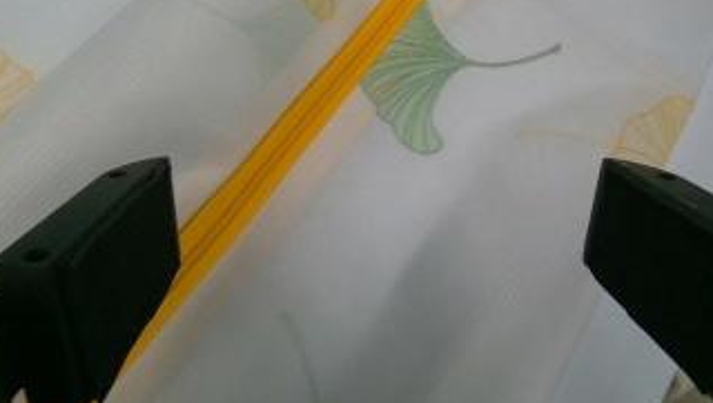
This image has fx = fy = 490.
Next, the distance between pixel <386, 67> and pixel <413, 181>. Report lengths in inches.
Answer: 1.4 inches
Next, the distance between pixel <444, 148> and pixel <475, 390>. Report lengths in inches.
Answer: 2.6 inches
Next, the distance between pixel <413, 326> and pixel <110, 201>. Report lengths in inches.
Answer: 3.1 inches
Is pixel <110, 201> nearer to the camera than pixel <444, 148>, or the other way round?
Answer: Pixel <110, 201>
